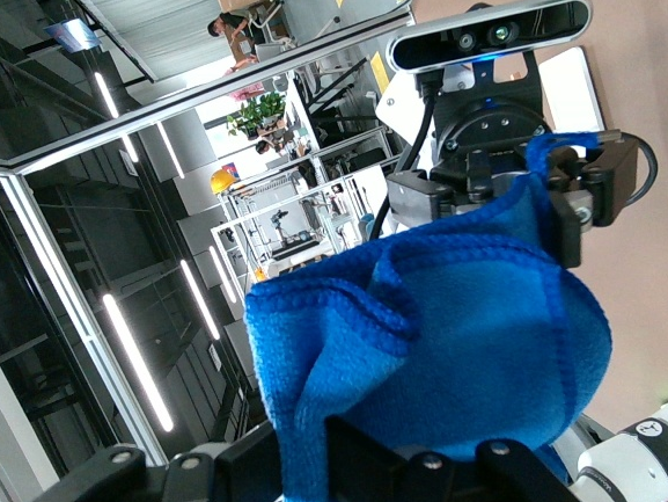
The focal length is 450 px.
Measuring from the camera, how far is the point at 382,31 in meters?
1.185

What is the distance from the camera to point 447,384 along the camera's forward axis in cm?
13.0

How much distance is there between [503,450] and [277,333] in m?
0.061

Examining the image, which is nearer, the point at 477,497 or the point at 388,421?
the point at 477,497

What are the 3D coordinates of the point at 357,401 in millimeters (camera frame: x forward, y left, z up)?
(116, -6, -39)

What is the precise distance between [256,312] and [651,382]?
3.173 ft

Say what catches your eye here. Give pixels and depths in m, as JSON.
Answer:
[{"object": "towel", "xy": [431, 348], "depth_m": 0.128}]

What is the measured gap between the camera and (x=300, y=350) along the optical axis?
12.0 centimetres

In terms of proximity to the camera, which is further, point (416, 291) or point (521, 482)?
point (416, 291)

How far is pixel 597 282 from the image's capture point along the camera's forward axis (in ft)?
2.869

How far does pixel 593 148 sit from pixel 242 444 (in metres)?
0.179

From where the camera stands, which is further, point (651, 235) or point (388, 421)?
point (651, 235)

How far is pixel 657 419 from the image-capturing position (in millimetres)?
758

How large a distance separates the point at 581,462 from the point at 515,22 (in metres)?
0.802

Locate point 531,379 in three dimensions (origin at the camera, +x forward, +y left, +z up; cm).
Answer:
(13.3, -6.0, -3.9)

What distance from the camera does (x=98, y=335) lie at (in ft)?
4.081

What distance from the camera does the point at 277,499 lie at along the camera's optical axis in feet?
0.377

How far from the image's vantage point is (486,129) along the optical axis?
248 mm
